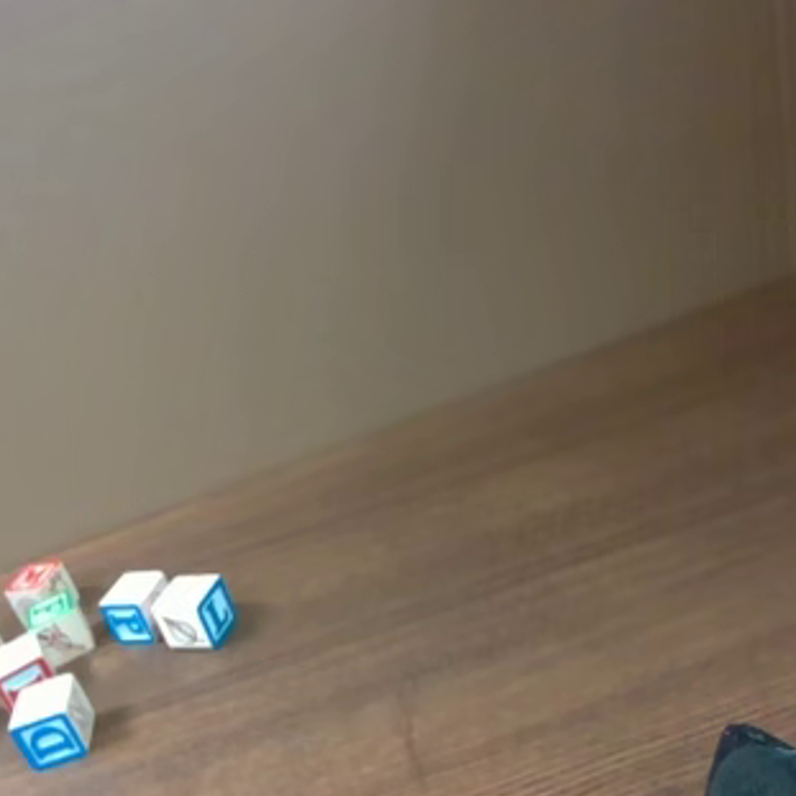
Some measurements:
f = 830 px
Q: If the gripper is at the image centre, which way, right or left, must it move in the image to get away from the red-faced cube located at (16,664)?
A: right
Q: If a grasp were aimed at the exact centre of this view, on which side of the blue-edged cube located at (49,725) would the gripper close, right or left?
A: right
